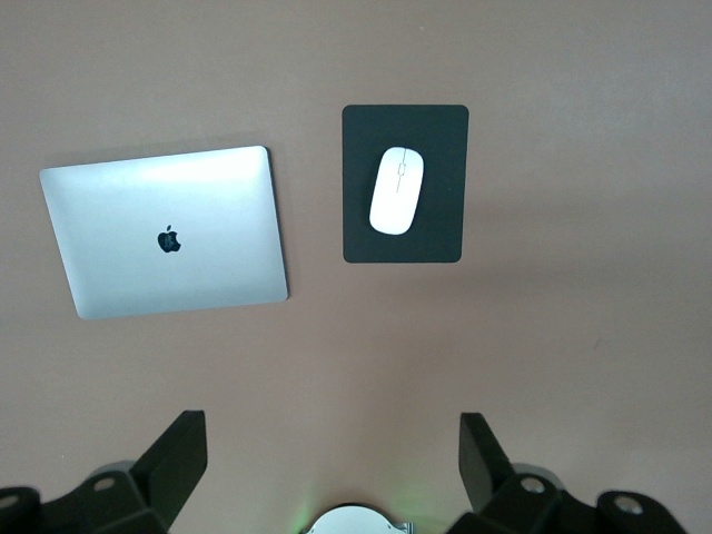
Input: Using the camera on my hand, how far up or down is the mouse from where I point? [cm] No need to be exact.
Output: up by 14
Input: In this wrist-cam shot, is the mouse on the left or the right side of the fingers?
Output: right
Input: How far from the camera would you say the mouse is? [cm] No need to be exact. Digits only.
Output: 55
